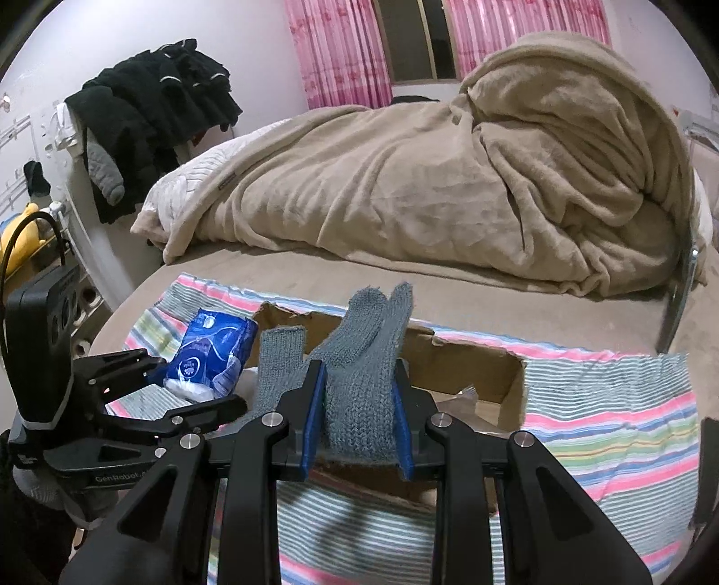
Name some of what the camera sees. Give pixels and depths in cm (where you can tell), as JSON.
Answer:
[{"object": "grey knitted glove", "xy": [360, 374], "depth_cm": 11.5}, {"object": "box", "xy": [472, 365], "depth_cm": 20.2}, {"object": "metal bed rail", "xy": [679, 296]}]

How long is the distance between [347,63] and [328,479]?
2.963m

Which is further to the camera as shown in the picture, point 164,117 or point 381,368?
point 164,117

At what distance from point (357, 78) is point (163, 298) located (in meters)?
2.668

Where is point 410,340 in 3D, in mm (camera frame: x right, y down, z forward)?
(44, 36, 217)

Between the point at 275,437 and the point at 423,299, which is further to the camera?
the point at 423,299

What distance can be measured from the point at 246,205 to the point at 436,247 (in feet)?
1.205

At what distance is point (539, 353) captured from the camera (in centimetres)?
24.1

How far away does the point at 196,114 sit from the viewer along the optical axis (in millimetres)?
1128

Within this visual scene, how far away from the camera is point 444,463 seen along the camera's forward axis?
0.063 m

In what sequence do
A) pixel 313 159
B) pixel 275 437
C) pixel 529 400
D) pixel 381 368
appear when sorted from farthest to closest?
pixel 313 159 > pixel 529 400 > pixel 381 368 > pixel 275 437

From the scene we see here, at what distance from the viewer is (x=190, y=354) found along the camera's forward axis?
16.9 centimetres

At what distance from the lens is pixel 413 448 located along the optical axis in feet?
0.229

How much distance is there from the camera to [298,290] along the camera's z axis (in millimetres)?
437

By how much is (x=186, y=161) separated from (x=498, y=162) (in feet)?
5.475

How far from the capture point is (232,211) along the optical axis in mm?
514

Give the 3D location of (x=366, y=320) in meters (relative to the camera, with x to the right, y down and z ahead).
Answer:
(0.006, 0.013, 0.147)

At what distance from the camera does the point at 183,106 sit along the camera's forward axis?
1037 mm
